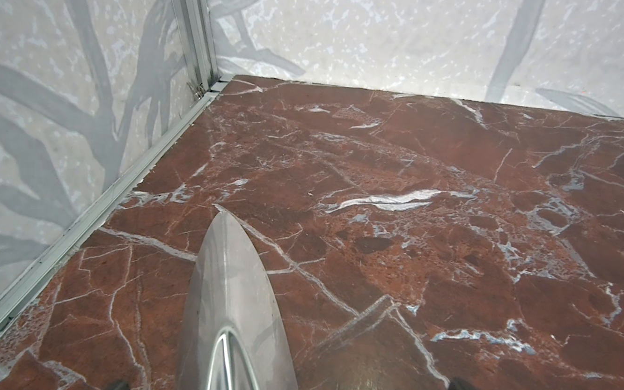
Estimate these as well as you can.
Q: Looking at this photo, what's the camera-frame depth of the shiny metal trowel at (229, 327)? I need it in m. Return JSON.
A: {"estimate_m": 0.157}
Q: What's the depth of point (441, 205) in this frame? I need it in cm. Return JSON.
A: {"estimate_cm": 26.4}
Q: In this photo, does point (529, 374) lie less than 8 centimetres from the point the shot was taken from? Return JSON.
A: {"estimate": false}
